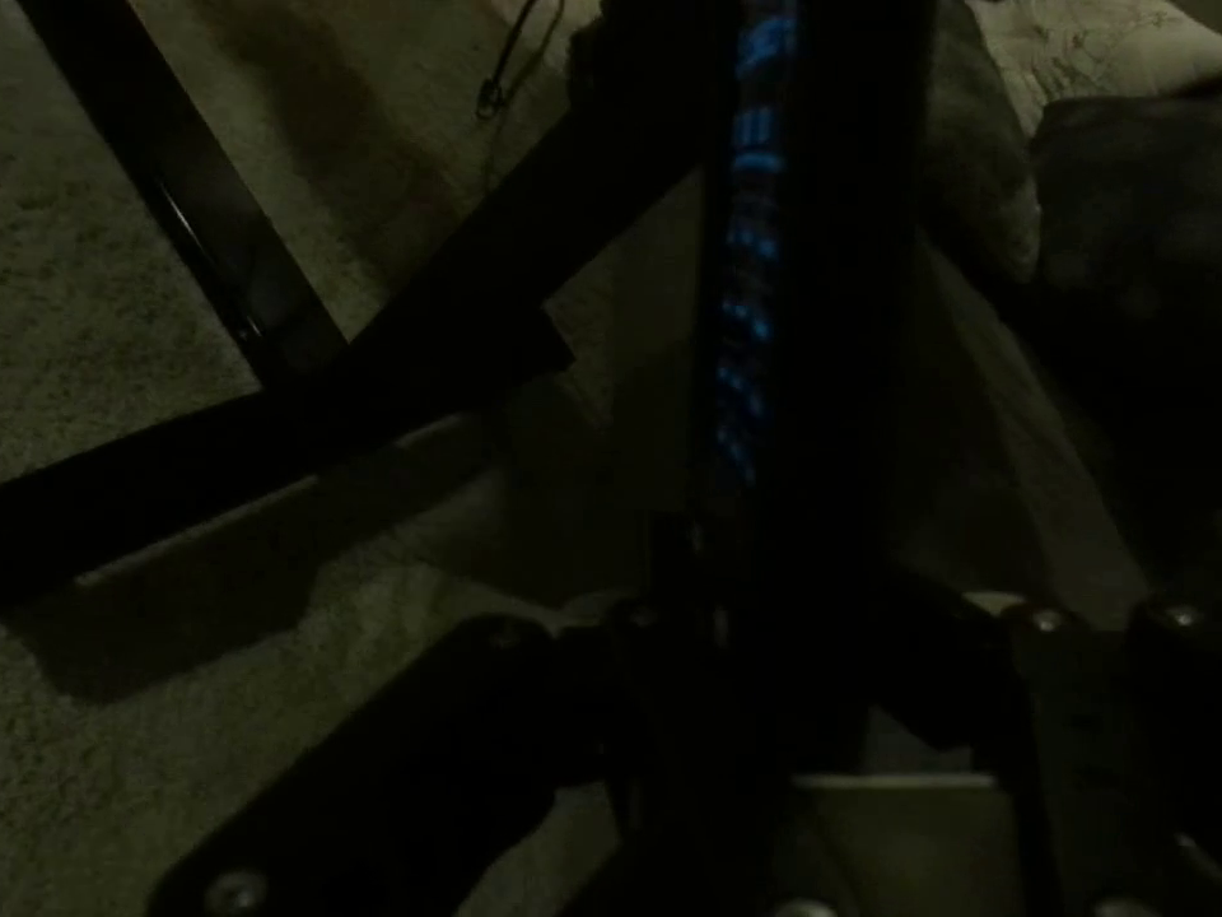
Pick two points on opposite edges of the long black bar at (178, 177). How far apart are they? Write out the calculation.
True span ≈ 8.2 cm
Endpoints: (146, 199), (221, 150)
Apparent span = sqrt((221 - 146)^2 + (199 - 150)^2) = 90 px
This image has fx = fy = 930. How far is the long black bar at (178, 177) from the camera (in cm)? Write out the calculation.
Distance from the camera = focal length * true span / apparent span = 930 * 8.2 / 90 = 84.7 cm
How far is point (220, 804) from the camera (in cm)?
66.9
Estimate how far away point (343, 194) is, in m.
1.062
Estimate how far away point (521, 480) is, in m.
1.000
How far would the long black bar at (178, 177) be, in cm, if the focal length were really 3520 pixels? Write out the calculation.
Distance from the camera = focal length * true span / apparent span = 3520 * 8.2 / 90 = 320.7 cm
